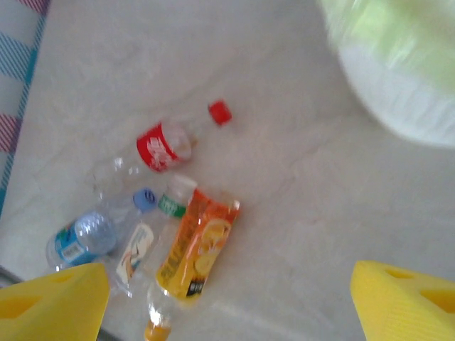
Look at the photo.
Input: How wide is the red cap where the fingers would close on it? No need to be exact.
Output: 23 mm.
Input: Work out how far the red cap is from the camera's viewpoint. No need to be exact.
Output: 341 mm.
